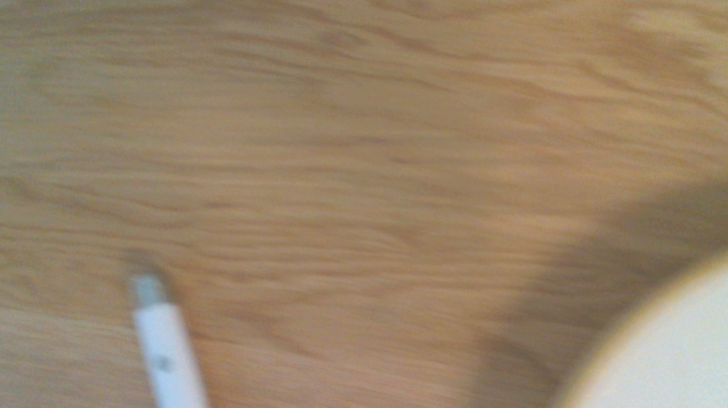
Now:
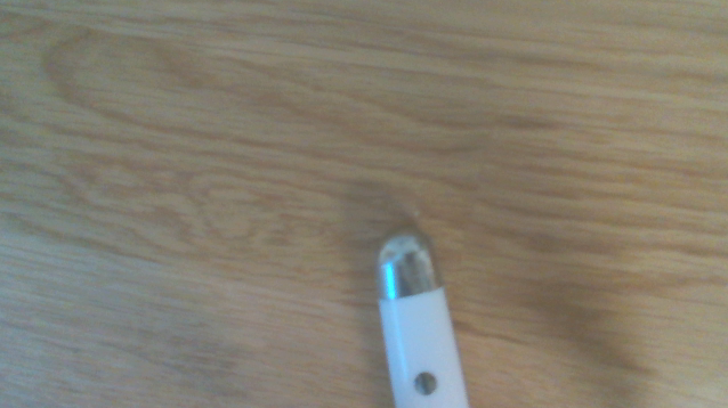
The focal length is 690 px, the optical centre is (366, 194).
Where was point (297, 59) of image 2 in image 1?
[88, 177]
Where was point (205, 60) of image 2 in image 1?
[37, 183]
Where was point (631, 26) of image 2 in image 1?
[273, 143]
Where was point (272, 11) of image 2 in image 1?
[75, 152]
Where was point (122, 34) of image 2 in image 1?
out of view
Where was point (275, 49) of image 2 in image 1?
[76, 173]
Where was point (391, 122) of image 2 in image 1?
[140, 208]
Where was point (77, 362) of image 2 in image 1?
out of view
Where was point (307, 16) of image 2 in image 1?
[94, 153]
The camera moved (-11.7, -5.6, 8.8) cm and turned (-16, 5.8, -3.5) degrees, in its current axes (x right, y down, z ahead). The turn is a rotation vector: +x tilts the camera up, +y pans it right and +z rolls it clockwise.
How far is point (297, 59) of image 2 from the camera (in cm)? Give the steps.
Match in image 1: (88, 177)
Lens distortion: small
With the camera's turn undone = (88, 177) rotated by (16, -5.8, 3.5) degrees = (-7, -50)
Parallax in x = -7 - 297 = -304 px
Pixels from centre = -7 - 366 = -373 px
Depth = (focal length · move right - pixels from centre · move ahead) / parallax = (690 · (-11.7) - (-373) · 8.8) / (-304) = (-8073 - (-3282.4)) / (-304) = -4790.6 / (-304) = 15.8 cm
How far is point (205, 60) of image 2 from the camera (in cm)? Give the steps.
Match in image 1: (37, 183)
Lens distortion: small
With the camera's turn undone = (37, 183) rotated by (16, -5.8, 3.5) degrees = (-66, -48)
Parallax in x = -66 - 205 = -271 px
Pixels from centre = -66 - 366 = -432 px
Depth = (focal length · move right - pixels from centre · move ahead) / parallax = (690 · (-11.7) - (-432) · 8.8) / (-271) = (-8073 - (-3801.6)) / (-271) = -4271.4 / (-271) = 15.8 cm
